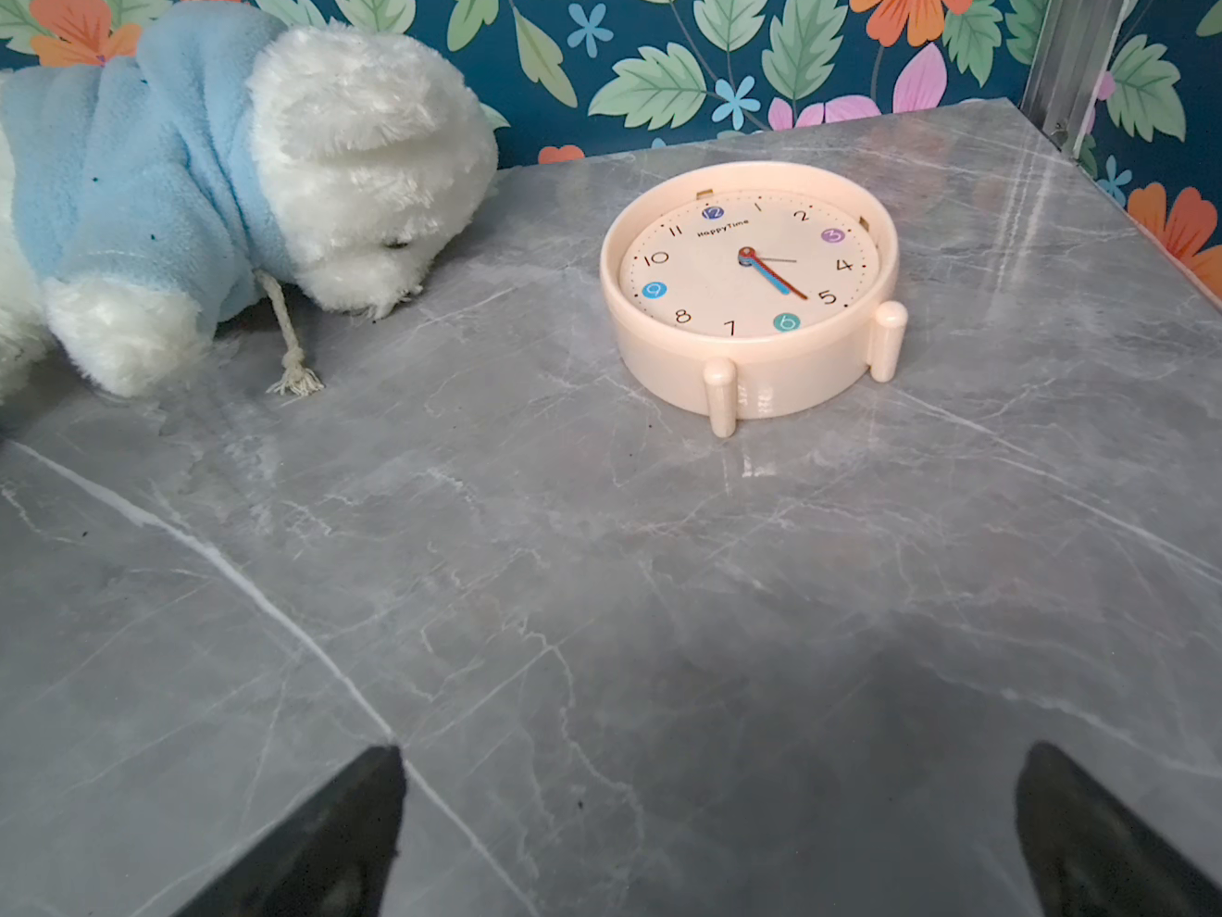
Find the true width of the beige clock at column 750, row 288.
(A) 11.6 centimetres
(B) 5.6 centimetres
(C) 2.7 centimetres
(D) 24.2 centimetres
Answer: A
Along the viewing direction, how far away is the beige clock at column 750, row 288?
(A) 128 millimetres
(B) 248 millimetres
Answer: B
